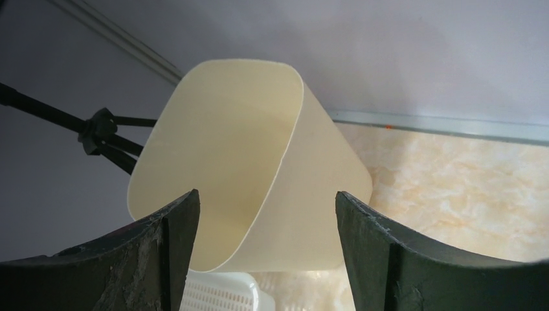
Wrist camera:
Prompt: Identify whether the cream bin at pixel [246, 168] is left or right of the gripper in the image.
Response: Left

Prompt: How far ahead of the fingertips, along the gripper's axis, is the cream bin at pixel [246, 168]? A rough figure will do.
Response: Approximately 7 in

